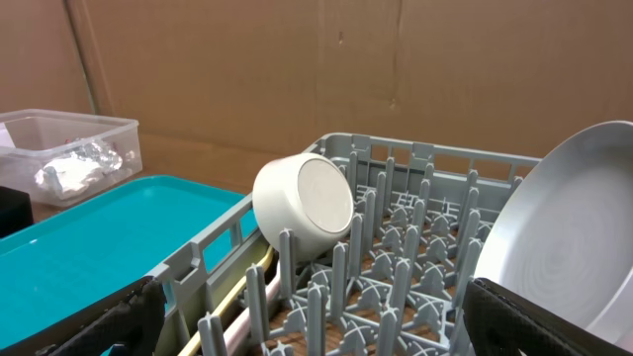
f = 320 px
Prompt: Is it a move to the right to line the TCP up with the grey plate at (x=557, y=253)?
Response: yep

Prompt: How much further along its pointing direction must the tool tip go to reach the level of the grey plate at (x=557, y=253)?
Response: 119 mm

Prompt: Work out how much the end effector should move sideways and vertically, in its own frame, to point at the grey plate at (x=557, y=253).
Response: 179 mm right, then 78 mm down

